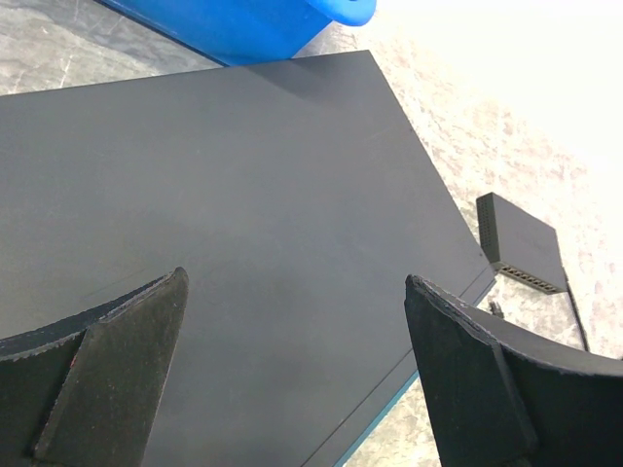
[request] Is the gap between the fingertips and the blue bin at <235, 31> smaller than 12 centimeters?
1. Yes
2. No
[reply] 2
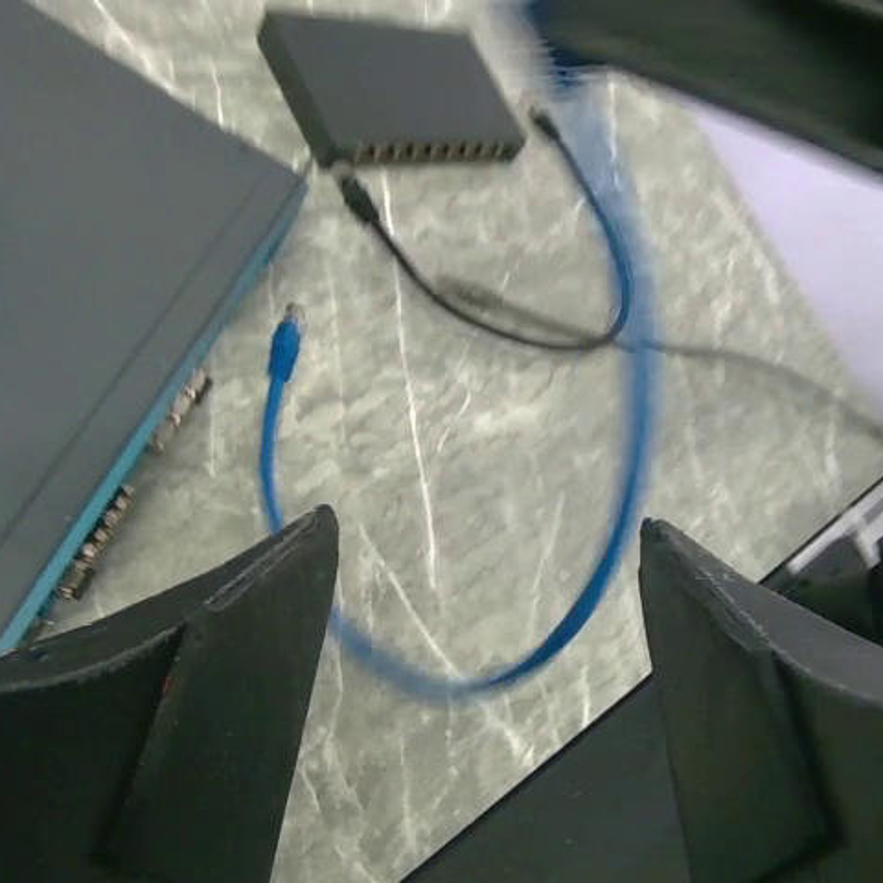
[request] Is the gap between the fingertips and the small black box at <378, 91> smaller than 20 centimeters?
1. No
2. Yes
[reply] 1
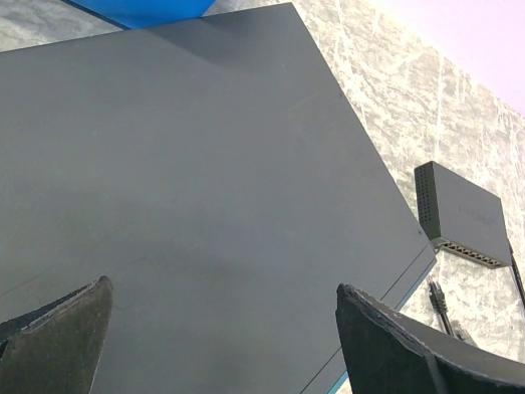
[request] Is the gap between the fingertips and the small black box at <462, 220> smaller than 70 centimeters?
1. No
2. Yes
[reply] 2
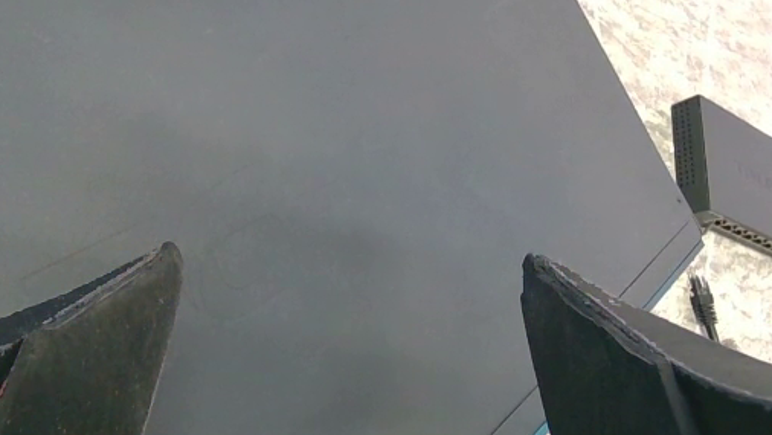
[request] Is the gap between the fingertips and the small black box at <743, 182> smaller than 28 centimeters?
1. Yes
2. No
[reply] 2
